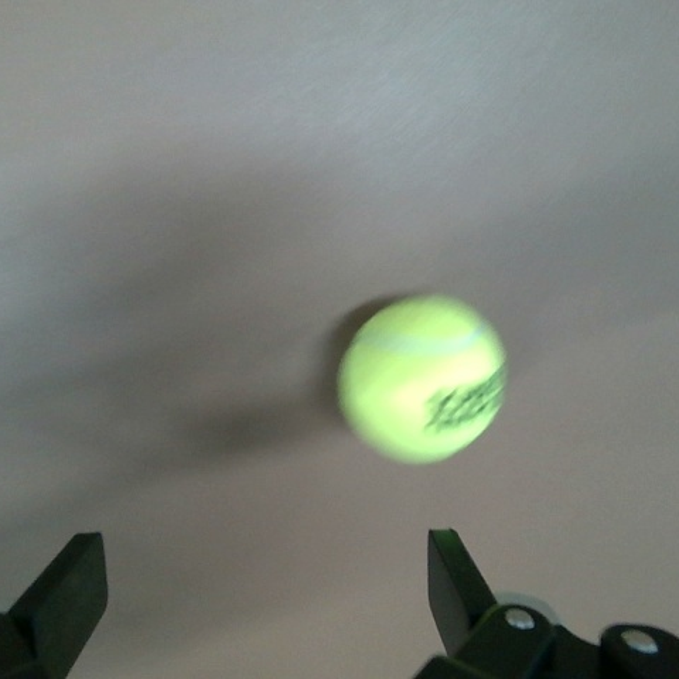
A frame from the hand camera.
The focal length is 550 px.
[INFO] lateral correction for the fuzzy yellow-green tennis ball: right
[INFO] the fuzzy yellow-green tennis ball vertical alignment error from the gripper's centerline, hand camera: 1.6 inches up
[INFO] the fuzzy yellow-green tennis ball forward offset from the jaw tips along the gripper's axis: 2.1 inches
